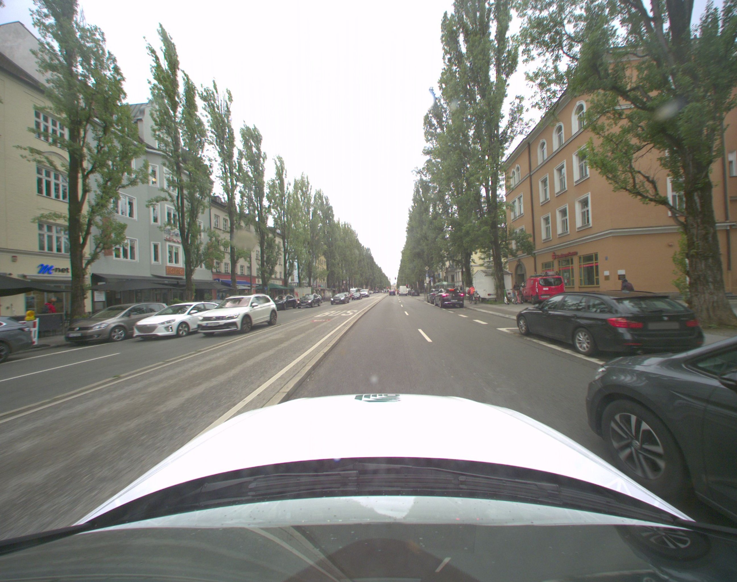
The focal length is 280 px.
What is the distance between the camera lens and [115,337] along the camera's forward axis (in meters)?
11.4

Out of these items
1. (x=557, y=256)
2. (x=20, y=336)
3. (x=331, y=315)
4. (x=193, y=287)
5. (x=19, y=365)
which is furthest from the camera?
(x=557, y=256)

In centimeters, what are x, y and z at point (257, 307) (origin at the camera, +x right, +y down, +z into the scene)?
(-538, 81, 1274)

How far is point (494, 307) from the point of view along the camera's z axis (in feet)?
64.6

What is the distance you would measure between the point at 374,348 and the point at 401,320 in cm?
650

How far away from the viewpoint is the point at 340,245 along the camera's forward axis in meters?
79.7

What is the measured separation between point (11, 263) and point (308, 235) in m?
36.4

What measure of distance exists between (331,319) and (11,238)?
67.3 ft

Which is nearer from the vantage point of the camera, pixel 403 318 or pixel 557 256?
pixel 403 318

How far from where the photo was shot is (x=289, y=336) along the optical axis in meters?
9.10

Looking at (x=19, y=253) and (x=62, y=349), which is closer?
(x=62, y=349)

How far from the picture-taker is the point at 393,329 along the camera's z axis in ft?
35.4

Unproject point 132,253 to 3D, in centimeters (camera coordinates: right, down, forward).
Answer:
(-2176, -315, 2491)

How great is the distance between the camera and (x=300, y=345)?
7.49 metres

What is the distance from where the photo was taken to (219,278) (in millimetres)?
36596

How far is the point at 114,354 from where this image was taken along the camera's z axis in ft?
27.7

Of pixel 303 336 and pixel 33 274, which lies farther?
pixel 33 274

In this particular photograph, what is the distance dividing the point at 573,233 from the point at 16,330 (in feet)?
105

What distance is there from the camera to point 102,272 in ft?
71.7

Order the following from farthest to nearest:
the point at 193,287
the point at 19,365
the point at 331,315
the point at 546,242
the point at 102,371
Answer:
the point at 546,242
the point at 193,287
the point at 331,315
the point at 19,365
the point at 102,371

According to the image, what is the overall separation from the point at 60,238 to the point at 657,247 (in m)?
41.3

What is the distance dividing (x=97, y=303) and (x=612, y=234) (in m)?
38.4

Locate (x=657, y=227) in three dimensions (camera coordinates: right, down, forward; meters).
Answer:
(18.96, -4.08, 18.40)
